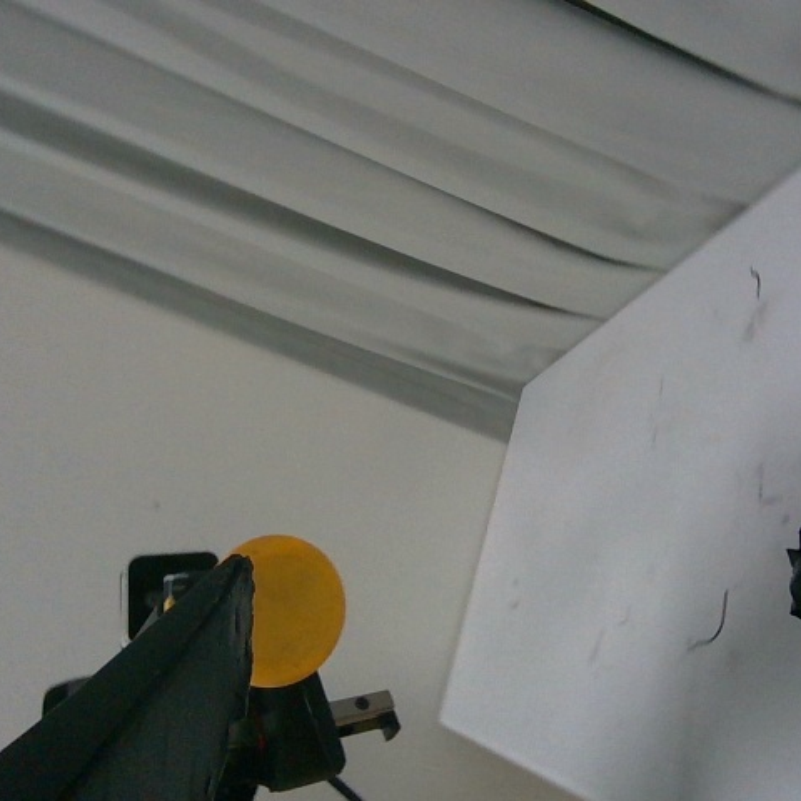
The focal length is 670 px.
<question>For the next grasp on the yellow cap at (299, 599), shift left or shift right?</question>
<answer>I'm going with left.</answer>
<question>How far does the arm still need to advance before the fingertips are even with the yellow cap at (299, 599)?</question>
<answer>That'd be 1.9in.</answer>
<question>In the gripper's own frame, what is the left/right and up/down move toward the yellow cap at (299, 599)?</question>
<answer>Move 1.8in left and 2.4in down.</answer>
